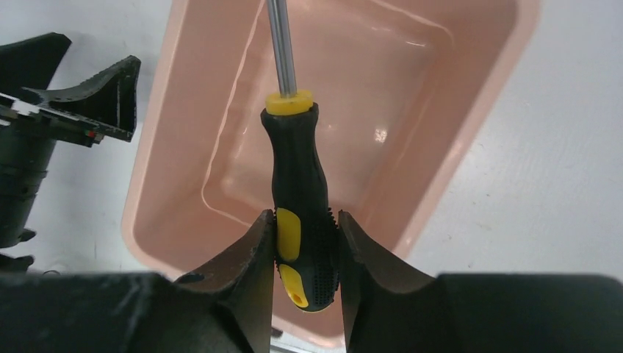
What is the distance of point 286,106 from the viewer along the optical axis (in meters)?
0.107

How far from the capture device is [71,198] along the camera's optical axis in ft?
1.434

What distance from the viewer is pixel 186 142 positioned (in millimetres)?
271

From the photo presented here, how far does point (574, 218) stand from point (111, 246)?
578mm

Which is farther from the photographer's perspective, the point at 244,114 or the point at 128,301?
the point at 244,114

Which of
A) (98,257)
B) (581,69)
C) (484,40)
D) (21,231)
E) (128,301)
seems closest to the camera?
(128,301)

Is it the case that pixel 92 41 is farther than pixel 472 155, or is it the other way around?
pixel 92 41

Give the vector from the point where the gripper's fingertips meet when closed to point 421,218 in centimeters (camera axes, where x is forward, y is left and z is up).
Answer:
(7.1, -7.7, -0.9)

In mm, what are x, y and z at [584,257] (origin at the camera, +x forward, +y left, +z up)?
(344, -298, -86)

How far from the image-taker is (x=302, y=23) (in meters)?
0.332

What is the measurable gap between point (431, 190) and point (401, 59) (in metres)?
0.174

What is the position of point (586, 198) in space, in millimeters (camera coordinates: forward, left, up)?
(328, -287, -20)

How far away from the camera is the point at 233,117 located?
13.42 inches

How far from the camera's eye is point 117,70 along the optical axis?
1.008 feet

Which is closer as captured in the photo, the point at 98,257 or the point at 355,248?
the point at 355,248

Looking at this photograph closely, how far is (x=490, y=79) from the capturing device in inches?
7.62

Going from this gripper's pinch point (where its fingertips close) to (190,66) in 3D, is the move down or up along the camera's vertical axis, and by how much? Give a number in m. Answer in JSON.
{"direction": "up", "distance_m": 0.100}

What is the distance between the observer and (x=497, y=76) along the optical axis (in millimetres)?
192

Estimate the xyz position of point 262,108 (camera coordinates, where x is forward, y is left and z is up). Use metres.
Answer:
(0.362, 0.056, 0.081)

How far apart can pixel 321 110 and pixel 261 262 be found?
0.931ft

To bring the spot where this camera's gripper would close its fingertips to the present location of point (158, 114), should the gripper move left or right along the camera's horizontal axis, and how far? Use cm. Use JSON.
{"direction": "left", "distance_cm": 10.4}

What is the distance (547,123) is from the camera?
31.7 centimetres

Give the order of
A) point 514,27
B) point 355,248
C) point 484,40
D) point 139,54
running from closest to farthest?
point 355,248, point 514,27, point 484,40, point 139,54

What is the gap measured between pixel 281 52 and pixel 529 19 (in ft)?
0.530

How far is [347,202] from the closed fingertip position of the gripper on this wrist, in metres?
0.228

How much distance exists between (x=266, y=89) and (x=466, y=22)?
20.4cm

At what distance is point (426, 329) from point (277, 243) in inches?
3.10
